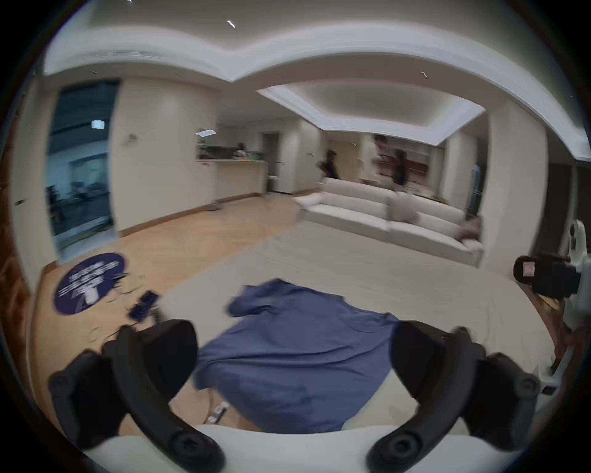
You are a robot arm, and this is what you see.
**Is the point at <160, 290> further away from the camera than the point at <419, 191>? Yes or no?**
no

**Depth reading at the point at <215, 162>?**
2.90m

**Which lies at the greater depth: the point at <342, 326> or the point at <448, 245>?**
the point at <448, 245>

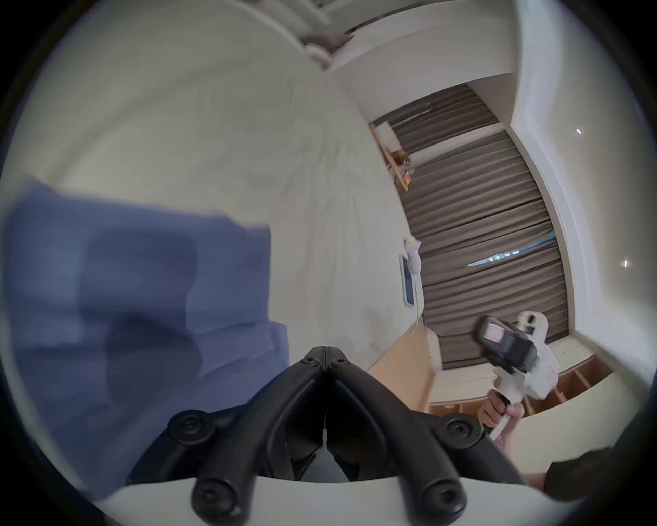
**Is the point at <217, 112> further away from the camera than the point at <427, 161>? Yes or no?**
no

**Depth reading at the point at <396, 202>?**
0.71m

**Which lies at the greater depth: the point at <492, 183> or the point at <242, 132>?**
the point at <492, 183>

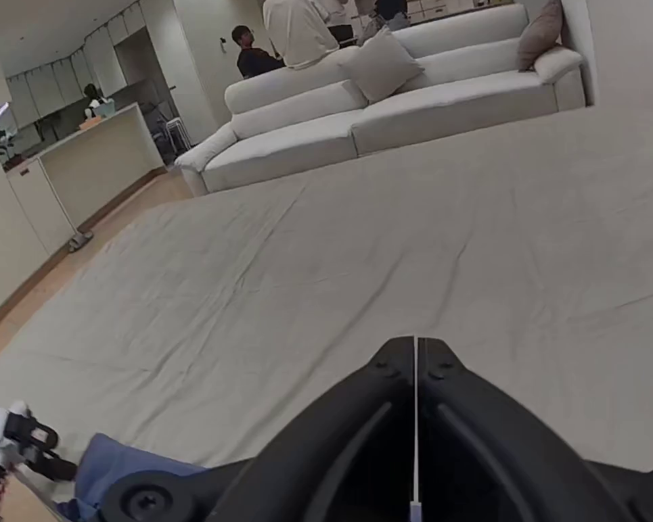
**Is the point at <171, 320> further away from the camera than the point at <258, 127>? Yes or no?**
no

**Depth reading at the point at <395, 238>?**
0.73m

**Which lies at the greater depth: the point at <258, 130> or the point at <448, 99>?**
the point at <258, 130>

